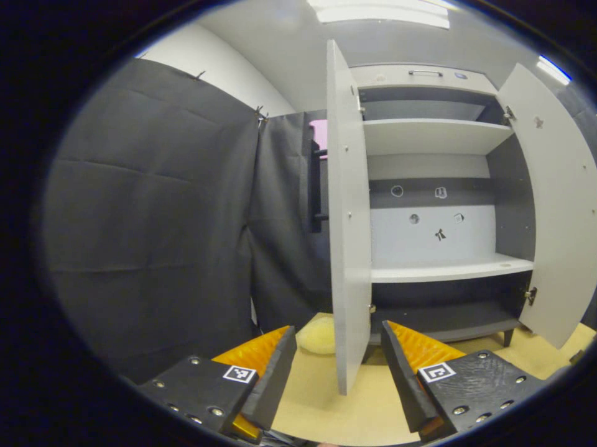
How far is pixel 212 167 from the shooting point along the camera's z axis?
0.96 m

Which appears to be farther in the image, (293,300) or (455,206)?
(293,300)

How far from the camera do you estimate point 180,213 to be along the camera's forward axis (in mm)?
774

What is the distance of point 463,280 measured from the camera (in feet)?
1.62

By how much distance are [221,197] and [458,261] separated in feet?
3.68

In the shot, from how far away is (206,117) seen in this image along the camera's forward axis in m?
0.92

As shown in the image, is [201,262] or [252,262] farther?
[252,262]

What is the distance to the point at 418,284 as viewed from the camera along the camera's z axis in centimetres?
56.9

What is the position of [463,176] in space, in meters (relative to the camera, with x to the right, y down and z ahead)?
(0.617, -0.216, 0.547)

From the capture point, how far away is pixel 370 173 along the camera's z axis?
71.4 centimetres

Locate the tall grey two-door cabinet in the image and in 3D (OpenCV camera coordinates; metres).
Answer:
(437, 205), at (0.504, -0.082, 0.598)

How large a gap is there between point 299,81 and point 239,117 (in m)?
1.59

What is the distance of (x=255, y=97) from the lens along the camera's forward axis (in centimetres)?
170.0

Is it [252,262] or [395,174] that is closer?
[395,174]

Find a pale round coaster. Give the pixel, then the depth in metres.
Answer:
(317, 335), 0.565 metres

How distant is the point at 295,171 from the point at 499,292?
1.23 meters

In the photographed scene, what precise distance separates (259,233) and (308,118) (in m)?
0.94

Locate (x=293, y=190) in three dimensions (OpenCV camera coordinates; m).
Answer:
(-0.031, -0.214, 1.142)

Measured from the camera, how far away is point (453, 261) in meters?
0.52
